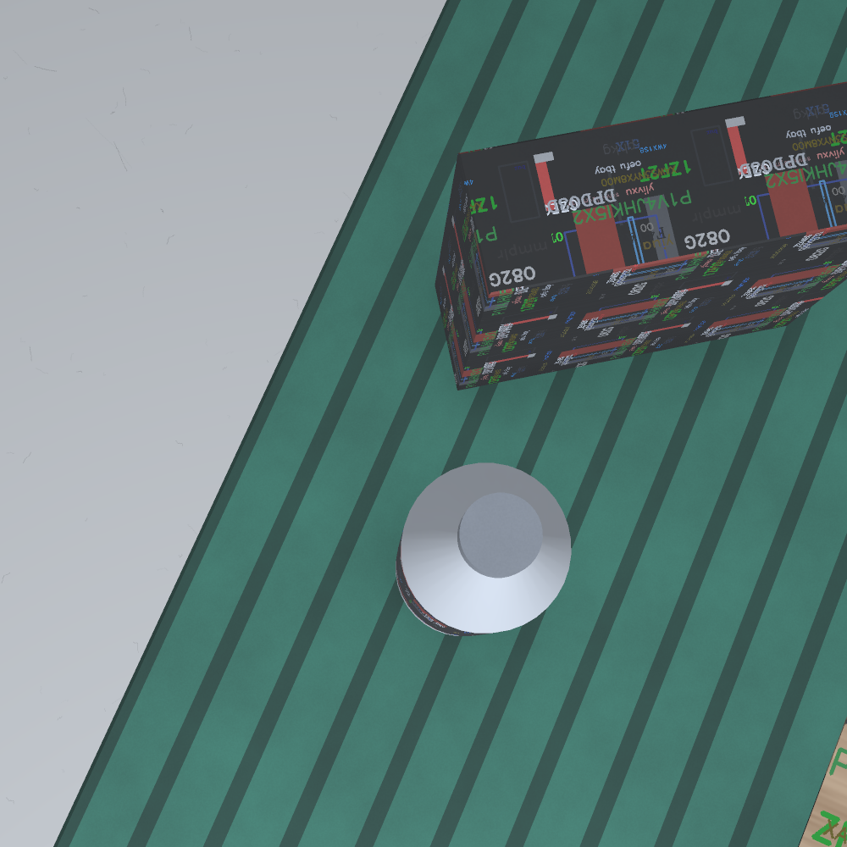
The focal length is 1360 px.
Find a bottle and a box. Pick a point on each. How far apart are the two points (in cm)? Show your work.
Bottle: pixel (482, 550), depth ~ 48.6 cm
Box: pixel (644, 235), depth ~ 51.8 cm
Difference in the image plane ~ 13.3 cm
Depth difference = 51.8 - 48.6 = 3.2 cm
Total distance = sqrt(difference in the image plane**2 + depth difference**2) = sqrt(13.3**2 + 3.2**2) = 13.7 cm
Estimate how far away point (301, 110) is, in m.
1.373
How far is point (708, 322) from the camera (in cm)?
65.8
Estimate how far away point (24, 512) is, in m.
1.296
